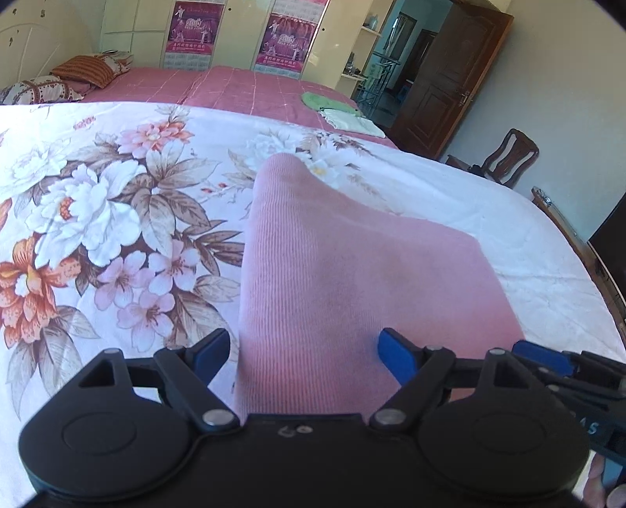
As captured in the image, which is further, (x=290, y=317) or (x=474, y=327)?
(x=474, y=327)

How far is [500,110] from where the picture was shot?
1.936 metres

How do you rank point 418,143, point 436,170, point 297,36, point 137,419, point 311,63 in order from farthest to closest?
point 418,143
point 311,63
point 297,36
point 436,170
point 137,419

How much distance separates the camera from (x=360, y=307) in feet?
0.505

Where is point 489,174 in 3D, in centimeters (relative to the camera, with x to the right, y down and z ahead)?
(158.1, -78.1, 206.7)

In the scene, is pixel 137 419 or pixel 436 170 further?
pixel 436 170

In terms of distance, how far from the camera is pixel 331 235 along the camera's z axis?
0.181 meters

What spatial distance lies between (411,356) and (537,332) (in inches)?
12.10

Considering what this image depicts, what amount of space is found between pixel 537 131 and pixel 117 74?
9.851 ft

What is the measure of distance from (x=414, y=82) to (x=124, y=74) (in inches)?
120.62

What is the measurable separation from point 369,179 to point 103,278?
32.4 centimetres

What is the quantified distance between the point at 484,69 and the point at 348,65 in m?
1.315

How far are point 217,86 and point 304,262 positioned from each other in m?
1.363

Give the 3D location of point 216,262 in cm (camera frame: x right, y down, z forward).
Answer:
(-6.6, -0.2, 20.8)

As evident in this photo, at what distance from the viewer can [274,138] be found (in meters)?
0.360

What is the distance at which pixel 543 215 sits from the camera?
0.599 meters

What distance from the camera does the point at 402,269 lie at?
0.199 metres

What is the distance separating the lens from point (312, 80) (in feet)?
6.968

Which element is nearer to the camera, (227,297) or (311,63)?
(227,297)

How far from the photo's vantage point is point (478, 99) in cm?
216.0

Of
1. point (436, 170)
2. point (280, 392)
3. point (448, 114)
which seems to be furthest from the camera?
point (448, 114)

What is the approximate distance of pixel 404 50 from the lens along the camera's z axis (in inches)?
146.60

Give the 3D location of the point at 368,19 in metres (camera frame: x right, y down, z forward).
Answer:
(0.559, -2.199, 1.867)
